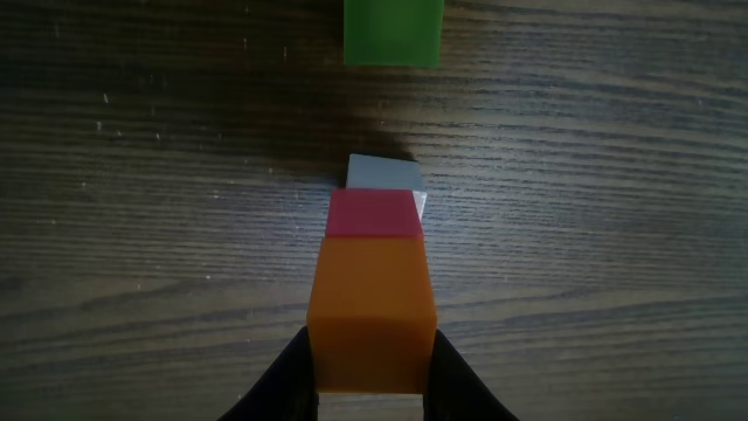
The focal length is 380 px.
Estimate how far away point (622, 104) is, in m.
0.13
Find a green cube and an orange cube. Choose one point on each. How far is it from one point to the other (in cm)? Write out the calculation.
Green cube: pixel (393, 27), depth ~ 9.6 cm
Orange cube: pixel (372, 310), depth ~ 8.0 cm
Offset in the image plane ~ 6.8 cm
Depth offset = 9.6 - 8.0 = 1.6 cm
Total distance = sqrt(offset in the image plane**2 + depth offset**2) = sqrt(6.8**2 + 1.6**2) = 7.0 cm
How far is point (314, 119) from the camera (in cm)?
13.5
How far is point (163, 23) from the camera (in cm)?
12.0
